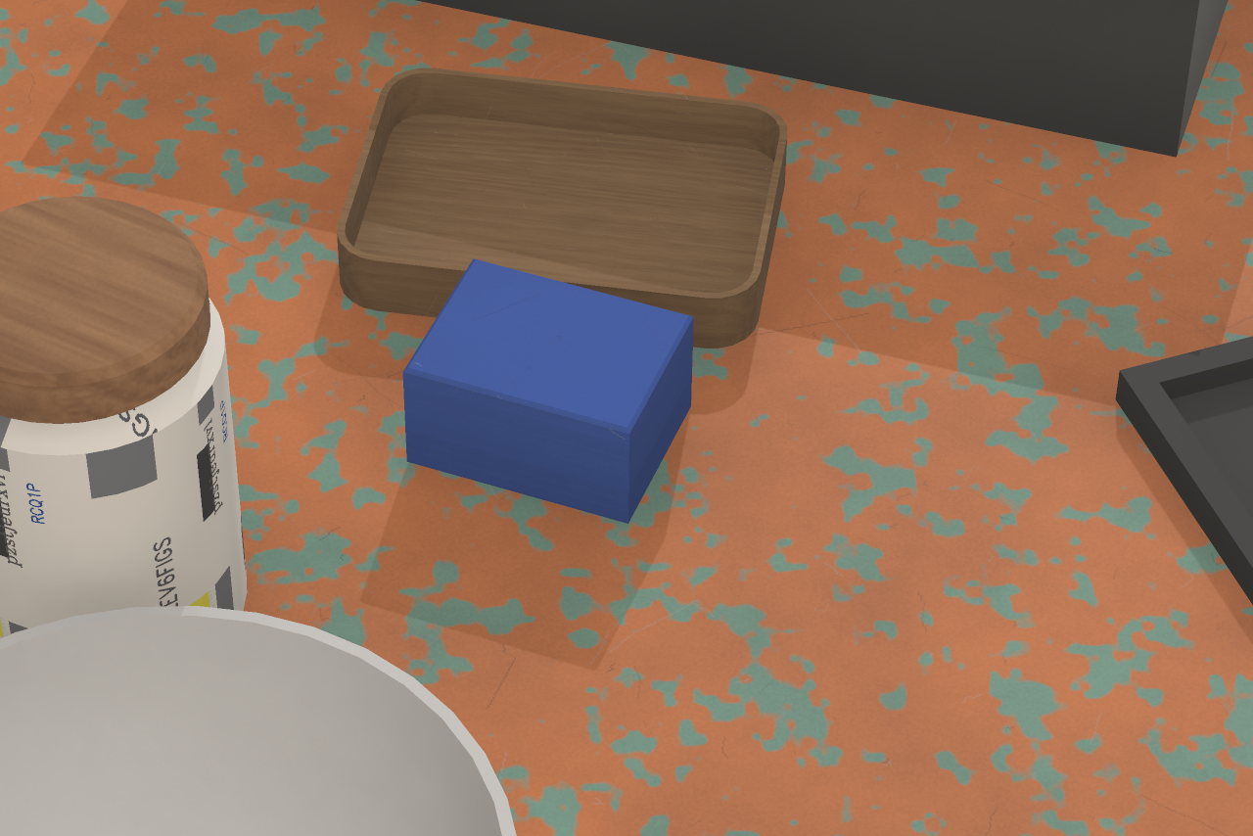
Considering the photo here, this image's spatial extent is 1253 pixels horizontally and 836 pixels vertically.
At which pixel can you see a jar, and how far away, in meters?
(112, 418), 0.804 meters

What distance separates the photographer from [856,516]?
0.910m

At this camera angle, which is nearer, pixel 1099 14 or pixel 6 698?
pixel 6 698

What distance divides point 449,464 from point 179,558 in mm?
100

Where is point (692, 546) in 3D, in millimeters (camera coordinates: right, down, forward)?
(16, 31, 902)

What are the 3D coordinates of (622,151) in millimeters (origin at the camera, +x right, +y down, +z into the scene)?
(-1, -73, 1005)

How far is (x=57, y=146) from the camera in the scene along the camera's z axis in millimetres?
1009

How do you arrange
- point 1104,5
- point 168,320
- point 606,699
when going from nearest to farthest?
point 168,320
point 606,699
point 1104,5

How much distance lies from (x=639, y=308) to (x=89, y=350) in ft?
0.554

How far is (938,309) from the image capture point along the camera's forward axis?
965mm

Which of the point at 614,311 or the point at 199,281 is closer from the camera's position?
the point at 199,281

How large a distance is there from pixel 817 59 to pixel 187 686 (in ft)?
0.971

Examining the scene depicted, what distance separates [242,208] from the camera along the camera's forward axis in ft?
3.253

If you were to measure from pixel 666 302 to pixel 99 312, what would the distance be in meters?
0.187

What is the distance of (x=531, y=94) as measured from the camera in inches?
39.59

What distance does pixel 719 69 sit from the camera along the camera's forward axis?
1.036m

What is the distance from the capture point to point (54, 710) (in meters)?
0.825

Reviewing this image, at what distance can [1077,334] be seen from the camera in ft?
3.145
